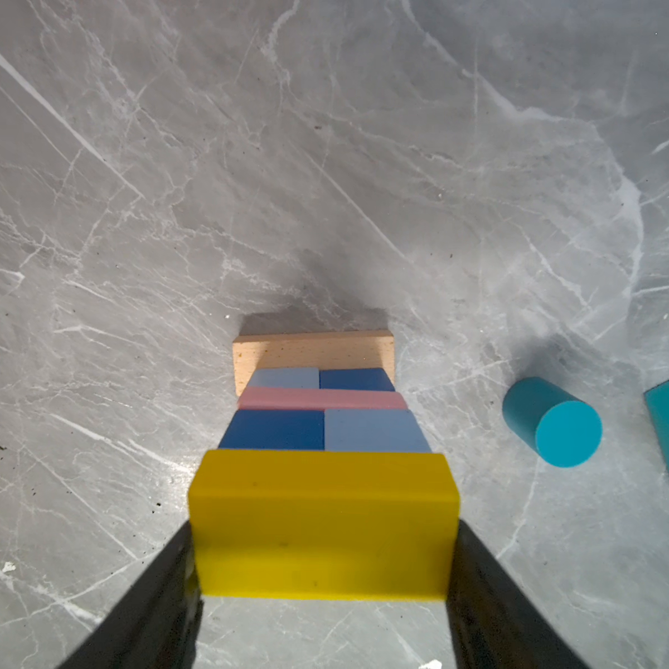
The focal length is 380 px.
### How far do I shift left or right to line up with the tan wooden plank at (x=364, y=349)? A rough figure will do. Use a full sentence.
The TCP must translate sideways to align with the tan wooden plank, by 2 cm to the right.

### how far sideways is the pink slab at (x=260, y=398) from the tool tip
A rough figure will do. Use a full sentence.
The left/right gap between the gripper fingers and the pink slab measures 2 cm to the left.

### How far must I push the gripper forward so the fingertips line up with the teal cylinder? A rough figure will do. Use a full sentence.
The along-axis distance from the fingertips to the teal cylinder works out to 7 cm.

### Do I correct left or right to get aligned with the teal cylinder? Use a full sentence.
Relative to the gripper, the teal cylinder is on the right.

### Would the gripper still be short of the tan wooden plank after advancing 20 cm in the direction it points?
nope

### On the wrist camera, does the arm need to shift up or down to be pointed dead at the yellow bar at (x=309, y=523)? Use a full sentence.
To point right at the yellow bar at (x=309, y=523), the image-frame shift for the gripper is up.

